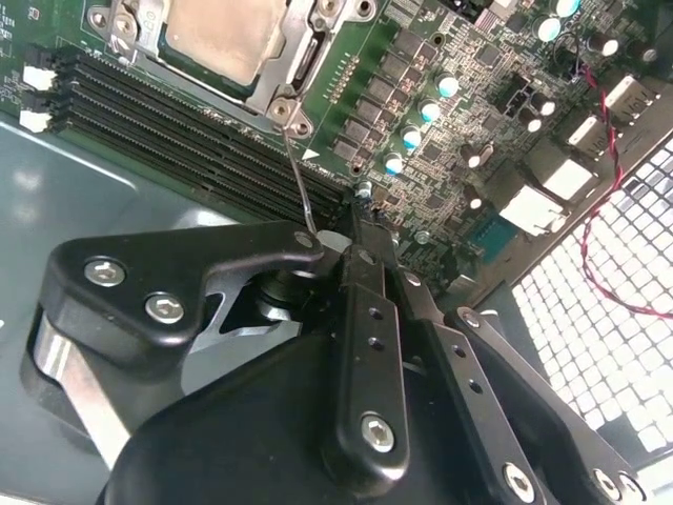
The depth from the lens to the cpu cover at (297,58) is 0.170 m.
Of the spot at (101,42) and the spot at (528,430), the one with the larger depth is the spot at (101,42).
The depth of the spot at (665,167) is 0.147 m.
